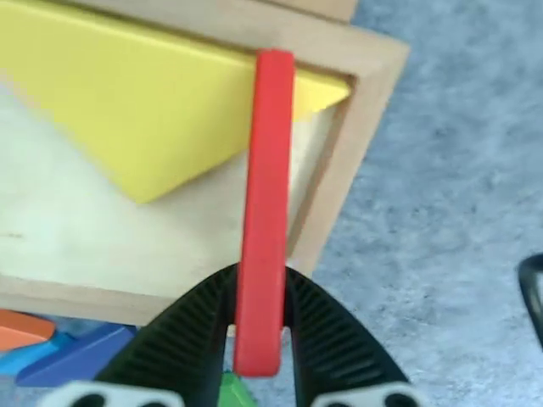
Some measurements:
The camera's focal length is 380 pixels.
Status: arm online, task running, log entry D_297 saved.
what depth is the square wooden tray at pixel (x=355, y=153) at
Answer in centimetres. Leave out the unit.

10.7

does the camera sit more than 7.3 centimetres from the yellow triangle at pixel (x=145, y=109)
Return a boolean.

True

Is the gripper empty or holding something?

The gripper is holding a piece between its fingers.

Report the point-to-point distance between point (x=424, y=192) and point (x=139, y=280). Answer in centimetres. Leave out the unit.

10.6

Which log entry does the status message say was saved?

The log entry saved was D_297.

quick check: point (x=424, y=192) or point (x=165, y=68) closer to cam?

point (x=165, y=68)

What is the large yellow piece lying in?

a wooden tray

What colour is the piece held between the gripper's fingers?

red

